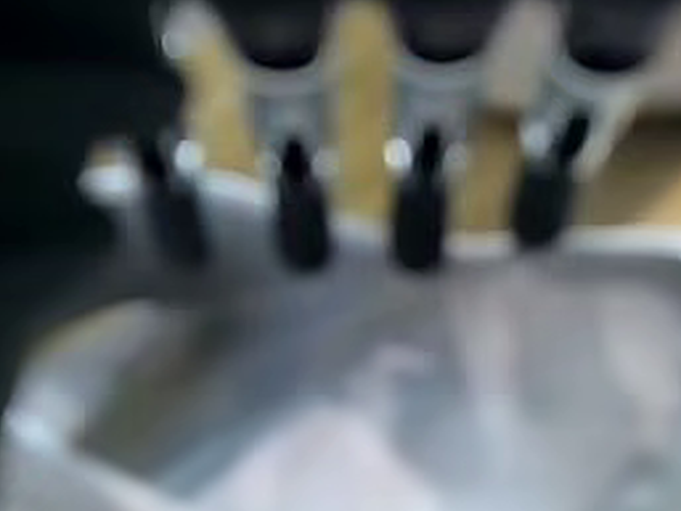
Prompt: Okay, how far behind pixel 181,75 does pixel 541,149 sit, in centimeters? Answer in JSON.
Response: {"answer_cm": 6.7}

